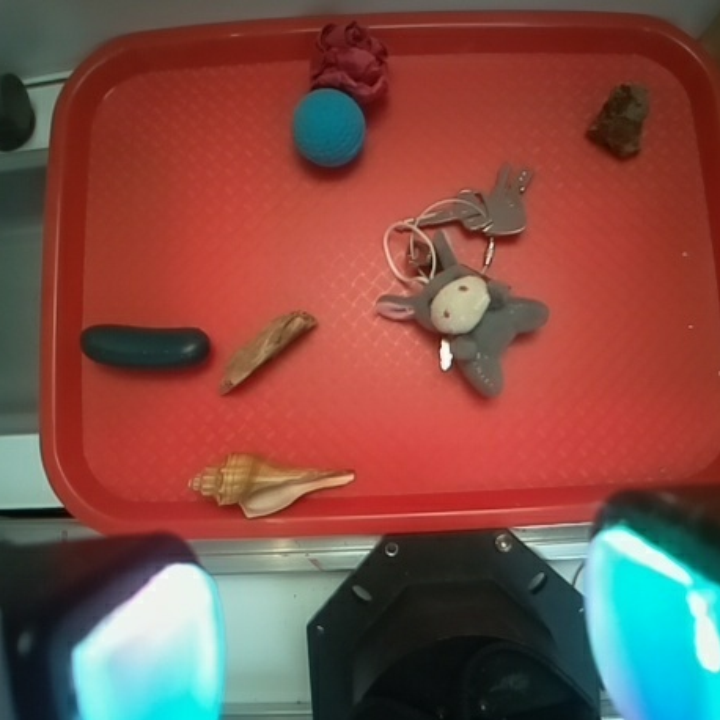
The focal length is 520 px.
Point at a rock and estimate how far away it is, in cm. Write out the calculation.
Location: (620, 120)
Endpoints: (602, 104), (643, 131)
Size in pixels = sqrt((643 - 602)^2 + (131 - 104)^2) = 49 px
Actual size: about 2.9 cm
Depth = focal length * actual size / size in pixels = 520 * 2.9 / 49 = 30.8 cm
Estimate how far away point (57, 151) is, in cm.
29.8
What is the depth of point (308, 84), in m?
0.315
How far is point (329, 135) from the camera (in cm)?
28.7
